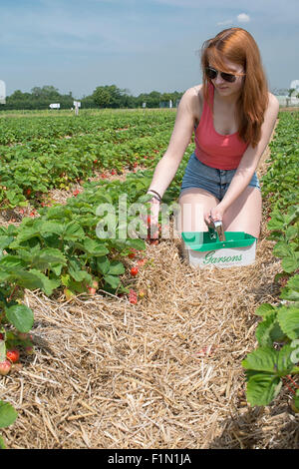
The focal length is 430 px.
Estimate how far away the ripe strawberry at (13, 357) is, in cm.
181.7
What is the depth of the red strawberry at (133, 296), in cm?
278.9
